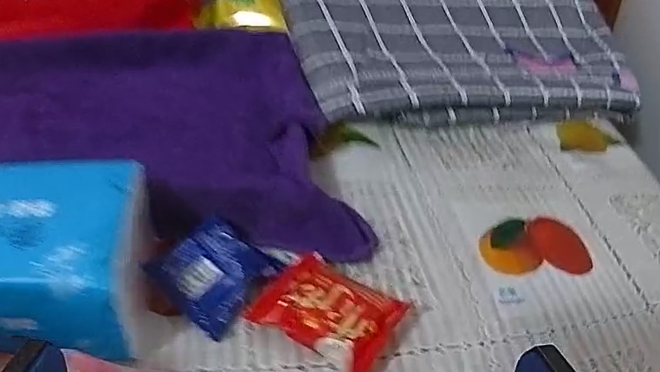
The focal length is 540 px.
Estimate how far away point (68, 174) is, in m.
0.258
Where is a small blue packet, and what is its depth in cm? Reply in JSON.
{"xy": [209, 275], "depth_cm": 26.7}
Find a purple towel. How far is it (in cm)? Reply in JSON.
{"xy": [218, 114], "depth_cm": 40.3}
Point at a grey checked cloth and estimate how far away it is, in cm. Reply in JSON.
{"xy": [416, 24], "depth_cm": 45.5}
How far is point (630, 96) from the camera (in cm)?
43.8
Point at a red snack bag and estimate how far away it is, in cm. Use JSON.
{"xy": [324, 310], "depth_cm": 25.3}
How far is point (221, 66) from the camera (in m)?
0.444
